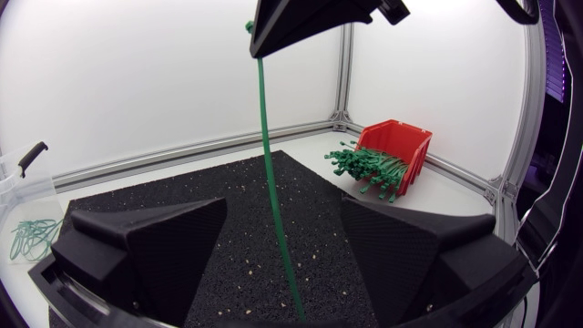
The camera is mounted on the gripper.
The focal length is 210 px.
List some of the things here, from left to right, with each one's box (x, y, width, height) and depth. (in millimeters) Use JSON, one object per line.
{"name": "black speckled rubber mat", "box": [61, 151, 316, 176], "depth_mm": 224}
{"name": "red plastic bin", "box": [358, 119, 75, 77], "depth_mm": 527}

